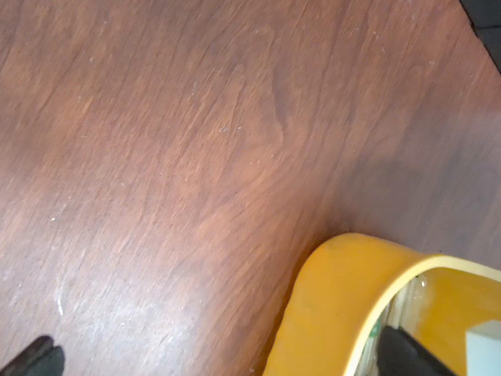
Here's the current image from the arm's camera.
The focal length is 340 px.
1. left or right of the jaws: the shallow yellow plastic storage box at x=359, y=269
right
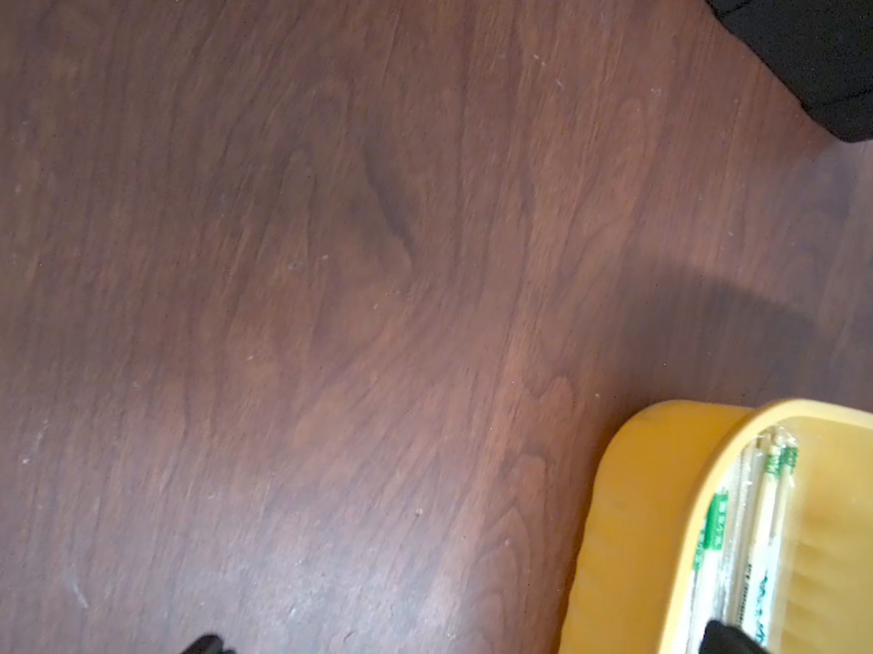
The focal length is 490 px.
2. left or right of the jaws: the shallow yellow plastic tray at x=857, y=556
right
